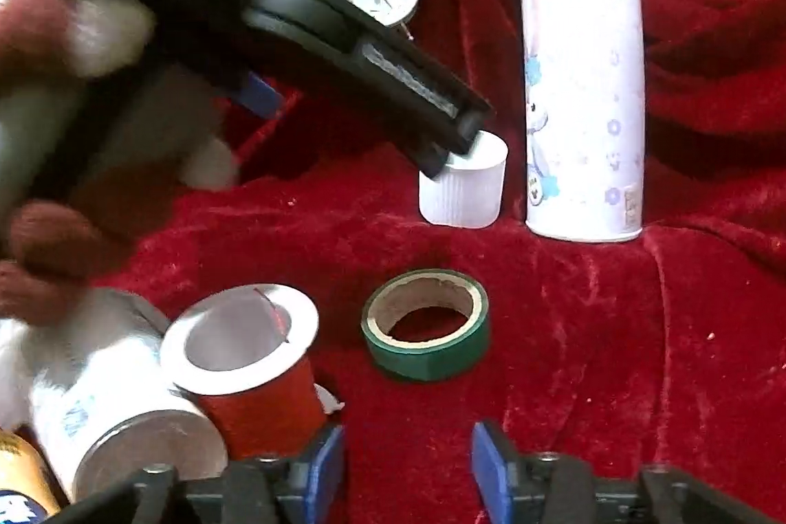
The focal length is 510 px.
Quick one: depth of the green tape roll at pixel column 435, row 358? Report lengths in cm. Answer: 18 cm
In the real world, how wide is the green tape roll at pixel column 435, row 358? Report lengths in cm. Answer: 5 cm
